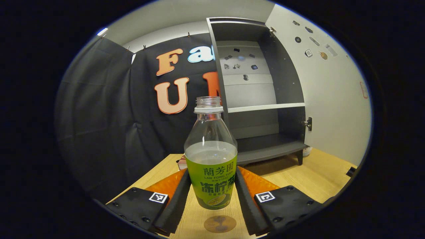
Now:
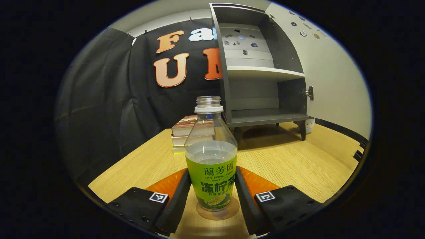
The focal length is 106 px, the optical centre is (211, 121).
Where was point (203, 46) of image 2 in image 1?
[203, 69]
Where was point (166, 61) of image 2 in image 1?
[167, 86]
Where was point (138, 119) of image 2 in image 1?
[142, 143]
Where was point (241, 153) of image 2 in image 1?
hidden
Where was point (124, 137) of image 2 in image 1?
[130, 160]
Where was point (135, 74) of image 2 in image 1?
[137, 97]
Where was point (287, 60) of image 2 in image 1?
[288, 85]
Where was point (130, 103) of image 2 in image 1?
[133, 128]
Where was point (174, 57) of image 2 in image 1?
[175, 81]
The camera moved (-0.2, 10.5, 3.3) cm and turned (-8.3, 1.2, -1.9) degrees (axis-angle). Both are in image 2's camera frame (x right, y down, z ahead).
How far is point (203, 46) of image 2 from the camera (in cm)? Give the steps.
In image 1: (203, 69)
Lens distortion: too large to triangulate
Depth ≈ 63.7 cm
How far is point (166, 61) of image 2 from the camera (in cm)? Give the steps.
In image 1: (167, 86)
Lens distortion: too large to triangulate
Depth ≈ 68.0 cm
